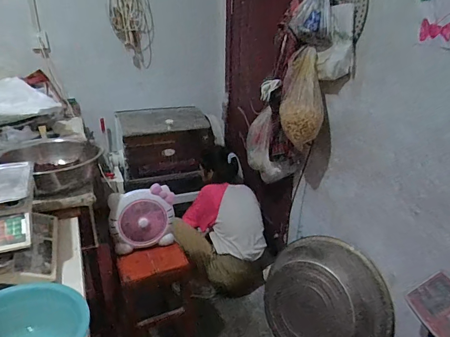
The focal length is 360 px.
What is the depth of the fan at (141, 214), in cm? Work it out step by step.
Endpoints: (166, 185), (116, 253)
Real size ≈ 34.2 cm
Size in pixels = √((166 − 116)² + (253 − 185)²) = 84 px
Distance = focal length × real size ÷ size in pixels = 360 × 34.2 ÷ 84 = 146.6 cm
